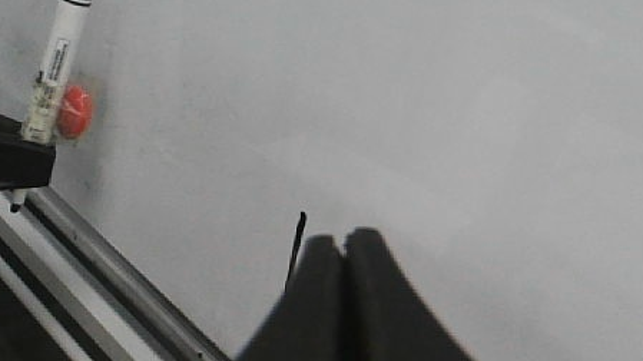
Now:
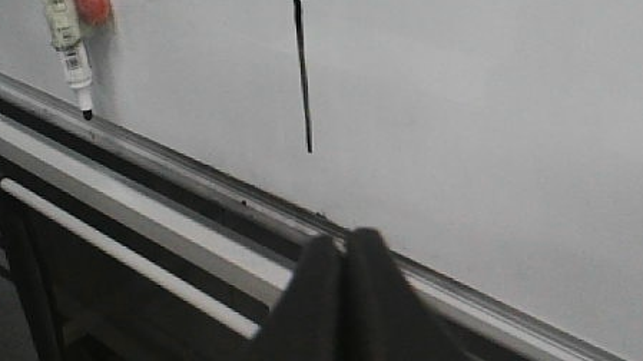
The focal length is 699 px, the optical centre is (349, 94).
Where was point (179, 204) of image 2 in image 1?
[137, 325]
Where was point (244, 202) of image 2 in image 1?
[200, 355]
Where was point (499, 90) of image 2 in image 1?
out of view
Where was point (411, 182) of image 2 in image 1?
out of view
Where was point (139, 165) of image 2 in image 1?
[110, 280]
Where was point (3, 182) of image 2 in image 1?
out of view
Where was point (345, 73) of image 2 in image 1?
hidden
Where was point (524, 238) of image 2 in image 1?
out of view
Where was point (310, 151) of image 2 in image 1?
hidden
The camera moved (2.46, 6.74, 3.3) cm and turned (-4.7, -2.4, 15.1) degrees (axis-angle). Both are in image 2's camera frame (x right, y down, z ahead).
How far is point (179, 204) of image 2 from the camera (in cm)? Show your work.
Same point in image 1: (137, 325)
Lens distortion: small
With the camera's turn undone = (137, 325) rotated by (4.7, 2.4, -15.1) degrees = (231, 303)
Disparity in y = 303 - 204 = 99 px
Pixels from centre = 303 - 94 = 209 px
Depth = (focal length * move down - pixels from centre * move ahead) / disparity = (699 * 6.74 - 209 * 3.3) / 99 = (4711.26 - 689.7) / 99 = 4021.56 / 99 = 40.6 cm
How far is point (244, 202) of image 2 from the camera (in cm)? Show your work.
Same point in image 1: (200, 355)
Lens distortion: small
With the camera's turn undone = (200, 355) rotated by (4.7, 2.4, -15.1) degrees = (297, 315)
Disparity in y = 315 - 202 = 113 px
Pixels from centre = 315 - 94 = 221 px
Depth = (focal length * move down - pixels from centre * move ahead) / disparity = (699 * 6.74 - 221 * 3.3) / 113 = (4711.26 - 729.3) / 113 = 3981.96 / 113 = 35.2 cm
